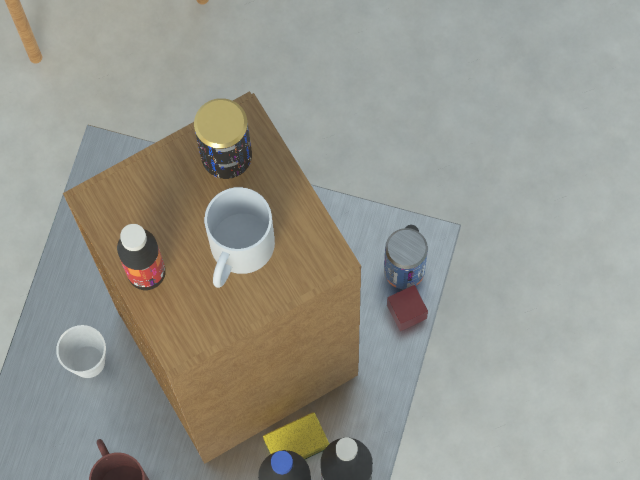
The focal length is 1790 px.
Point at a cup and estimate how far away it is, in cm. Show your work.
Location: (82, 351)
Edge pixels: (81, 325), (81, 375)
Apparent size = 375 − 325 = 50 px
Physical size ≈ 8.1 cm
Distance = focal length × physical size ÷ apparent size = 1790 × 8.1 ÷ 50 = 290.0 cm
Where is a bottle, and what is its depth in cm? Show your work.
Location: (141, 257)
Edge pixels: (122, 263), (159, 250)
Apparent size = √((159 − 122)² + (263 − 250)²) = 39 px
Physical size ≈ 4.7 cm
Distance = focal length × physical size ÷ apparent size = 1790 × 4.7 ÷ 39 = 215.7 cm
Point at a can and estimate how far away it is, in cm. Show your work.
Location: (223, 138)
Edge pixels: (198, 143), (248, 133)
Apparent size = √((248 − 198)² + (143 − 133)²) = 51 px
Physical size ≈ 6.3 cm
Distance = focal length × physical size ÷ apparent size = 1790 × 6.3 ÷ 51 = 221.1 cm
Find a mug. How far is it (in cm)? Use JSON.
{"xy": [116, 466], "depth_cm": 278.2}
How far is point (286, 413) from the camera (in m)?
2.793
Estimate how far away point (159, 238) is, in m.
2.295
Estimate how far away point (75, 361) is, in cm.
284.0
